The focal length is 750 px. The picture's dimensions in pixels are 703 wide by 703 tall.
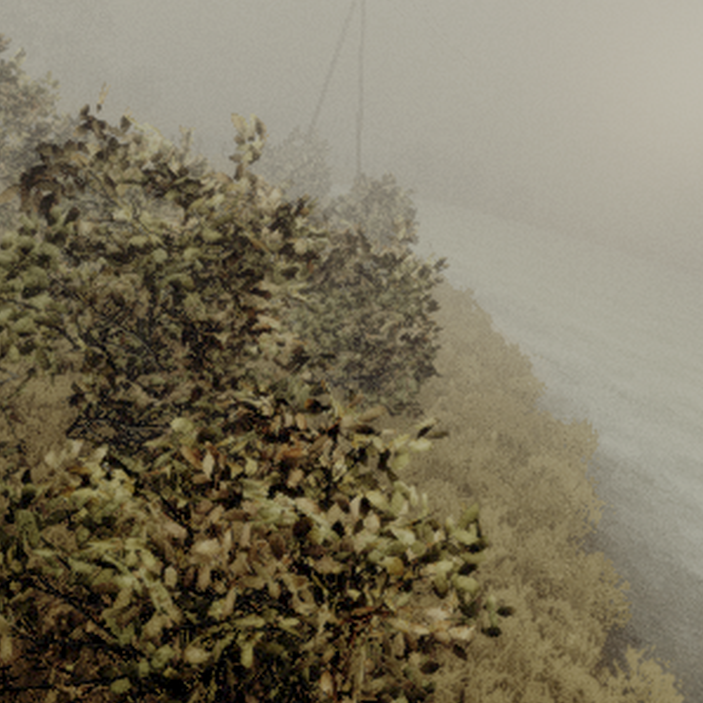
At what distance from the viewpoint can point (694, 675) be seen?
27.6 ft

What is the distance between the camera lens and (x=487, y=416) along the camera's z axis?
38.8 feet

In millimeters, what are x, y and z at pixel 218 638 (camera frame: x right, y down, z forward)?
(-663, 1338, 3888)

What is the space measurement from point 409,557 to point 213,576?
1030mm

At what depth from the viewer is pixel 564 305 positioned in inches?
1131

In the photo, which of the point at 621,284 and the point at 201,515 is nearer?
the point at 201,515

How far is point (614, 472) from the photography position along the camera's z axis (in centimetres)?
1313

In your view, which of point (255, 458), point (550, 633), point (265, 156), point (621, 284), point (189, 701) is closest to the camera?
point (189, 701)

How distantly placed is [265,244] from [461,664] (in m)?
3.86

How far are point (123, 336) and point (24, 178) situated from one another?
5.60 feet

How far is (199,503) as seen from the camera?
3.74m

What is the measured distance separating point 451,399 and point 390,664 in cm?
932

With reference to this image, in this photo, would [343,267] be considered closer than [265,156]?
Yes

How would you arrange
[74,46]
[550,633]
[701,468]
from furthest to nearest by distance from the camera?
1. [74,46]
2. [701,468]
3. [550,633]

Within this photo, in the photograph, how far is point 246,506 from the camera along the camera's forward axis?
3452 mm

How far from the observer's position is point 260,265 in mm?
6964

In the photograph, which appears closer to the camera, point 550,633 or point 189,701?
point 189,701

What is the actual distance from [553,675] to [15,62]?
37.5ft

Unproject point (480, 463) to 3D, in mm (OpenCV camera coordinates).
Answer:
(1522, 1270, 9770)

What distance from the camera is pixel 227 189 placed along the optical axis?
6074 mm

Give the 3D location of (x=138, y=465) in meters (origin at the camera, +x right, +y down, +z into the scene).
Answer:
(-1.74, 0.87, 6.19)

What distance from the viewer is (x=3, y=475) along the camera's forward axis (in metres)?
7.21
